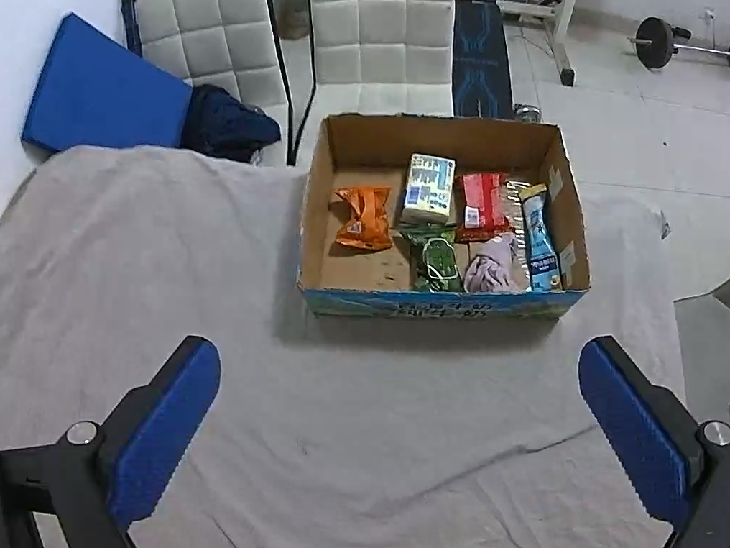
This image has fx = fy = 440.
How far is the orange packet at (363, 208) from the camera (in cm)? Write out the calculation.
Actual size ≈ 9.0 cm
Endpoints: (363, 185), (363, 252)
Apparent size = 252 − 185 = 67 px
Depth = focal length × actual size / apparent size = 440 × 9.0 / 67 = 59.1 cm
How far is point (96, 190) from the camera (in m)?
0.629
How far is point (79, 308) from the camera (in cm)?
51.6
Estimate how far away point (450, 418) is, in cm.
47.6
